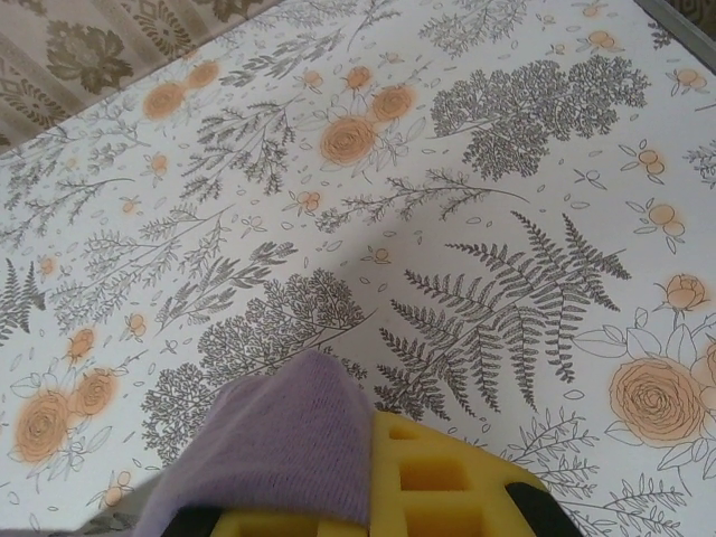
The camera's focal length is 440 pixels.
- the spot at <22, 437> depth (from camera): 0.288 m
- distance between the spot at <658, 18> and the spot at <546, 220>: 0.162 m
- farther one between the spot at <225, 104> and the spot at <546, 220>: the spot at <225, 104>
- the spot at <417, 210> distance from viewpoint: 0.274 m
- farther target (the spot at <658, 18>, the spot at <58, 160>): the spot at <58, 160>
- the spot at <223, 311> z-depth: 0.283 m
